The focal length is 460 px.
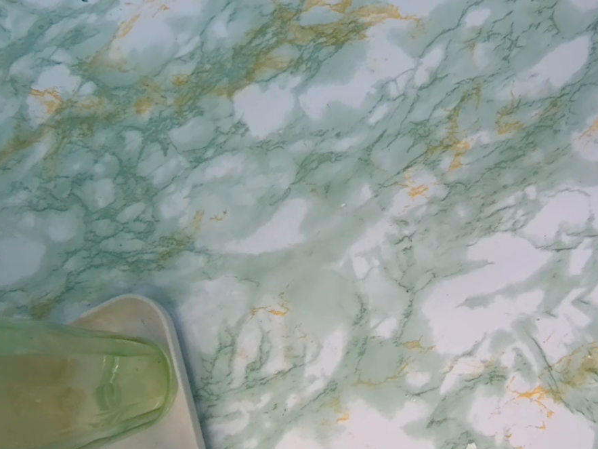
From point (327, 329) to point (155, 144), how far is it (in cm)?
18.9

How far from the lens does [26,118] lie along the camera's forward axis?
0.439 m

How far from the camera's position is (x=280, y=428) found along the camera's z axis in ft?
0.976

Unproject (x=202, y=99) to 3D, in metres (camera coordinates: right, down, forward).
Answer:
(-0.065, -0.084, 0.379)

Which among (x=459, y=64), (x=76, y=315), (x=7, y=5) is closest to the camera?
(x=459, y=64)

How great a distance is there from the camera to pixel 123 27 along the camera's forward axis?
0.424m

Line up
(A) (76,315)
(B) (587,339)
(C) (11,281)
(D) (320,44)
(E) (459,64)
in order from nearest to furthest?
(B) (587,339) → (E) (459,64) → (D) (320,44) → (A) (76,315) → (C) (11,281)

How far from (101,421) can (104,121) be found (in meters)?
0.216

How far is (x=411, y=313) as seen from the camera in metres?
0.279

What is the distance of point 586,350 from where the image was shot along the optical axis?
0.230 metres

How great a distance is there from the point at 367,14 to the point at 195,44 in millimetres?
134

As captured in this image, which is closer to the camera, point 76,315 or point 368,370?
point 368,370

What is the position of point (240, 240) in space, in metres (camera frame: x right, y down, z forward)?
(-0.037, 0.011, 0.340)

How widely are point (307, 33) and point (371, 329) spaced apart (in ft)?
0.677

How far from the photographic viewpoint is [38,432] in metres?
0.249

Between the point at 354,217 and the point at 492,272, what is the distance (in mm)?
98

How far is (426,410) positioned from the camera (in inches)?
10.29

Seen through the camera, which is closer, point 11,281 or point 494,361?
point 494,361

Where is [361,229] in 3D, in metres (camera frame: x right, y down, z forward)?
(0.044, 0.003, 0.306)

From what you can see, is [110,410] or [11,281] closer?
[110,410]

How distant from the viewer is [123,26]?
424mm

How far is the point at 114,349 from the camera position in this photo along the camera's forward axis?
30.7 cm

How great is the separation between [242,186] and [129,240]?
0.093 m
